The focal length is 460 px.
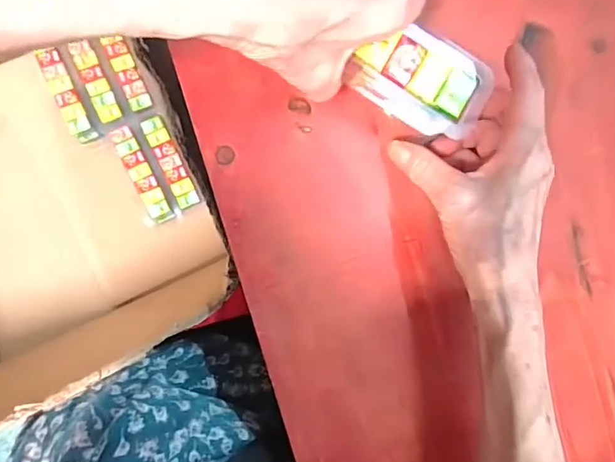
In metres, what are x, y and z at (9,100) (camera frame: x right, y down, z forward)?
(-0.377, -0.166, 0.579)

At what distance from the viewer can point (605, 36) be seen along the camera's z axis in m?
0.320

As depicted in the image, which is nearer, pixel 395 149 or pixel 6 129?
pixel 395 149

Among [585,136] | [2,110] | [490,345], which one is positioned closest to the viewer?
[490,345]

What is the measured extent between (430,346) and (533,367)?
0.074 metres

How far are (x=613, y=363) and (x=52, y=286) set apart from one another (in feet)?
2.091

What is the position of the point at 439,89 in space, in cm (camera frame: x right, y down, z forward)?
(7.4, -7.9, 25.8)

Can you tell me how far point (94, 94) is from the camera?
1.883 ft

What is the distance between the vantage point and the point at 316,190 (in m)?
0.294

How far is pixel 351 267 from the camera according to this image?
0.299 m

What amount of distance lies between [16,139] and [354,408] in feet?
1.827

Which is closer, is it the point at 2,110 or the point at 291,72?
the point at 291,72

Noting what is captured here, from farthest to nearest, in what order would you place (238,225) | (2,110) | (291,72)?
(2,110) → (238,225) → (291,72)

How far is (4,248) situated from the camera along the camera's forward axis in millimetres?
610

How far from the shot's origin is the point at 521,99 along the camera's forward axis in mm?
261

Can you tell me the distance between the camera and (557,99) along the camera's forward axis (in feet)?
1.032

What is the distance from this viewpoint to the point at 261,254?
0.289m

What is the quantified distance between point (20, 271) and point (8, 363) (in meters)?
0.123

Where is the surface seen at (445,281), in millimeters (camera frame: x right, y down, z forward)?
(92, 34, 305)

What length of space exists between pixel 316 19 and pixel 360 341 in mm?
192

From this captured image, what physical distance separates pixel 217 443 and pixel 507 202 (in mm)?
251

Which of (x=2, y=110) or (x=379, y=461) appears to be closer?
(x=379, y=461)

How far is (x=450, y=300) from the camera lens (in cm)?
30.6
